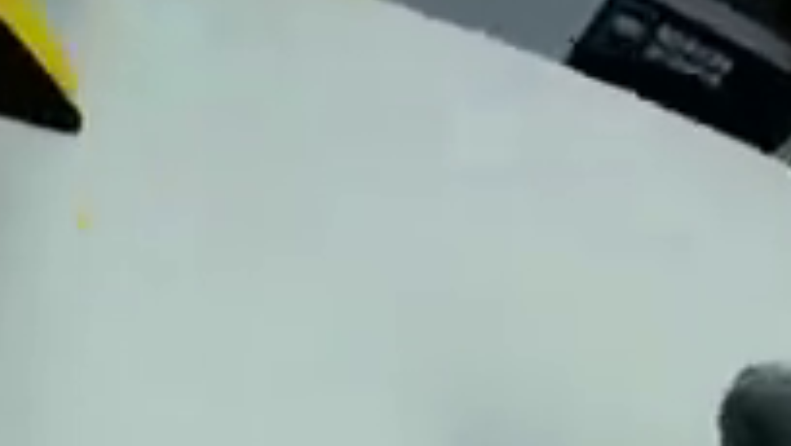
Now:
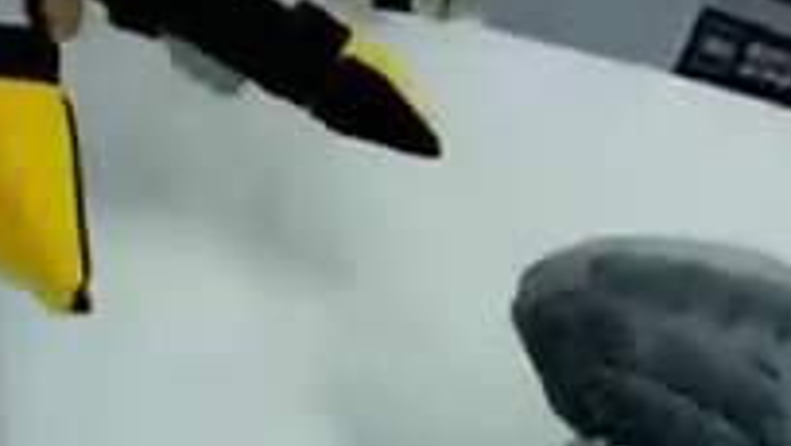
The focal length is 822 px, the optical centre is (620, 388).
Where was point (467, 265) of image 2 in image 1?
[125, 297]
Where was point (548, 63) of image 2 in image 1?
[374, 26]
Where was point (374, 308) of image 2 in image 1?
out of view
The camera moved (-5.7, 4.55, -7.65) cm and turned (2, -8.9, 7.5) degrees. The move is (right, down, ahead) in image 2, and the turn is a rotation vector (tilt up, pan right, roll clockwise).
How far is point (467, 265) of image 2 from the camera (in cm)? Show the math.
Match in image 1: (125, 297)
Lens distortion: too large to triangulate
Depth: about 31.2 cm
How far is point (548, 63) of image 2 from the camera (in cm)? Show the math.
Match in image 1: (374, 26)
Lens distortion: too large to triangulate
Depth: about 57.9 cm
